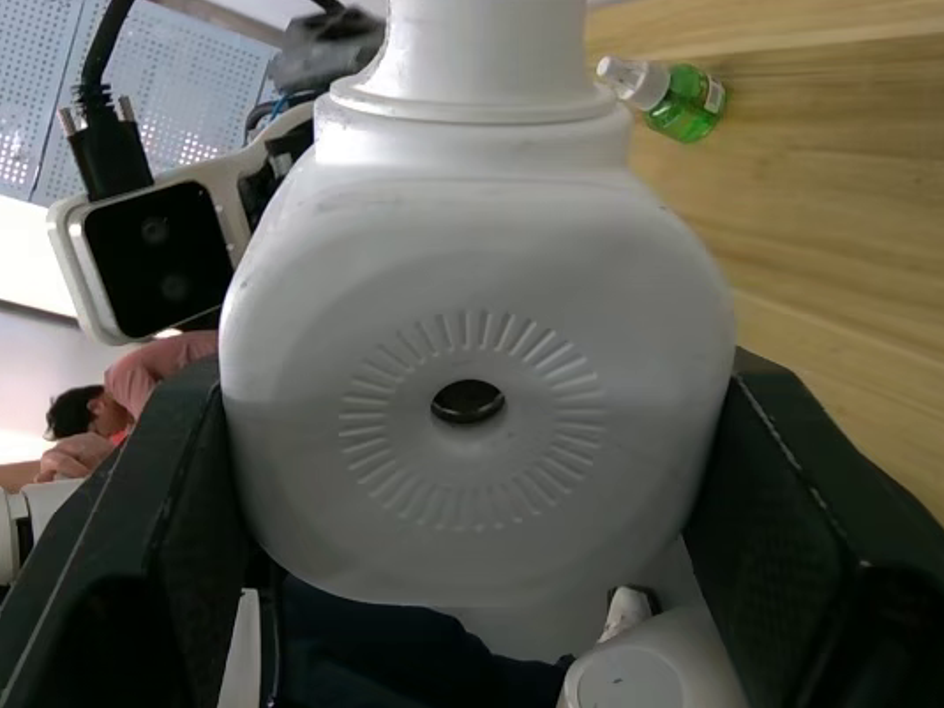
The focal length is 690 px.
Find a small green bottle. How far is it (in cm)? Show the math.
Location: (680, 99)
Edges: (599, 63), (719, 118)
Apparent size = √((719 - 599)² + (118 - 63)²) = 132 px
Real size ≈ 8.4 cm
Depth = focal length · real size / apparent size = 690 · 8.4 / 132 = 43.9 cm
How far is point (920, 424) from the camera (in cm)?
26.8
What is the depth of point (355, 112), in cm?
7.4
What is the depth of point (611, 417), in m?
0.075
